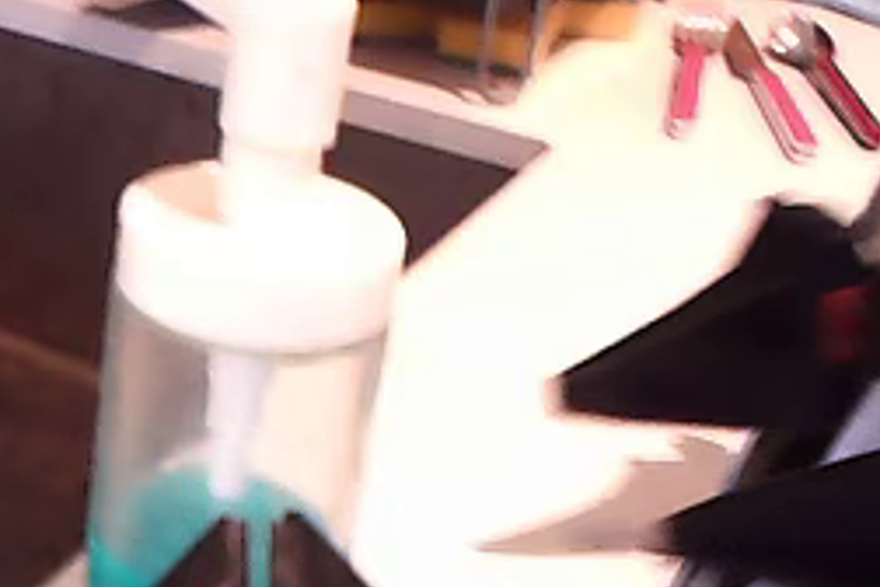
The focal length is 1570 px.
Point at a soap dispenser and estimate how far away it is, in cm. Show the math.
Location: (256, 263)
Opposite edges: (114, 281), (389, 307)
Apparent size = √((389 − 114)² + (307 − 281)²) = 276 px
Actual size ≈ 5.5 cm
Depth = focal length × actual size / apparent size = 1570 × 5.5 / 276 = 31.3 cm
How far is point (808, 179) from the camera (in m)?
0.717
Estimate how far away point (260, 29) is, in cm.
29.7
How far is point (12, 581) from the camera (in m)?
0.735
